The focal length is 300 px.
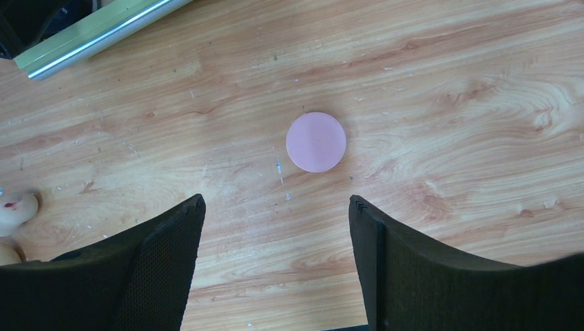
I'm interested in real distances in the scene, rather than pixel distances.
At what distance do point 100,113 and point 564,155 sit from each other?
448 mm

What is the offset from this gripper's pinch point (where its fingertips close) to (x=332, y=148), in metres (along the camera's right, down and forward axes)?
(0.045, -0.033, 0.118)

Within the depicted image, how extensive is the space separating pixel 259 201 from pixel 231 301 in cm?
11.5

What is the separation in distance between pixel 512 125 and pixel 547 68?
54 mm

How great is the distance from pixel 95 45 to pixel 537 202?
40.7 cm

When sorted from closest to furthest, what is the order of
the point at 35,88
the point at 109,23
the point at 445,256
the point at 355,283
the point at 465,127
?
the point at 445,256 < the point at 109,23 < the point at 465,127 < the point at 355,283 < the point at 35,88

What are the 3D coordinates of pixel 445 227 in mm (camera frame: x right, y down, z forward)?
(147, 61, 278)

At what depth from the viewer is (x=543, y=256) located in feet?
0.883

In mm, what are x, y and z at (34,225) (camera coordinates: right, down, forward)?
(-295, 71, 339)

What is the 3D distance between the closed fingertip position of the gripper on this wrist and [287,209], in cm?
15.0

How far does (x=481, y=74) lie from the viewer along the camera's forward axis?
25.9 centimetres

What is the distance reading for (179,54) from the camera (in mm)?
294

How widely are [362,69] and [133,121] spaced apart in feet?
0.776

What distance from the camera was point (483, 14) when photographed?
254 mm

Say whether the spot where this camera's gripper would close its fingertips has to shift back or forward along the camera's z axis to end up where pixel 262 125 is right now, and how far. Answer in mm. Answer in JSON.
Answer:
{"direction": "forward", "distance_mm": 142}

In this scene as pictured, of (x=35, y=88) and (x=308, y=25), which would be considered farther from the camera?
(x=35, y=88)

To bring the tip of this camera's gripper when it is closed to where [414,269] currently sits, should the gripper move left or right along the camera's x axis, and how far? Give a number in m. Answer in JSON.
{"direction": "right", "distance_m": 0.037}

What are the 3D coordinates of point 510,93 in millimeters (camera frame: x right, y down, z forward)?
(195, -62, 258)

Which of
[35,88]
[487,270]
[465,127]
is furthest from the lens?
[35,88]

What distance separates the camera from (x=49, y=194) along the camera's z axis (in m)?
0.332

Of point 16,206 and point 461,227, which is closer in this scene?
point 461,227

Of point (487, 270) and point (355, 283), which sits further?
point (355, 283)

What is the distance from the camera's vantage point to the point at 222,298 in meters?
0.317

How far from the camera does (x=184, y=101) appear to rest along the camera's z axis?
29.8cm

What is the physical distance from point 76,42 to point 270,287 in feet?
0.929

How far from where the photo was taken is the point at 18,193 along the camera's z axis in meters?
0.317

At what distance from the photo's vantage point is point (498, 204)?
26.9 centimetres
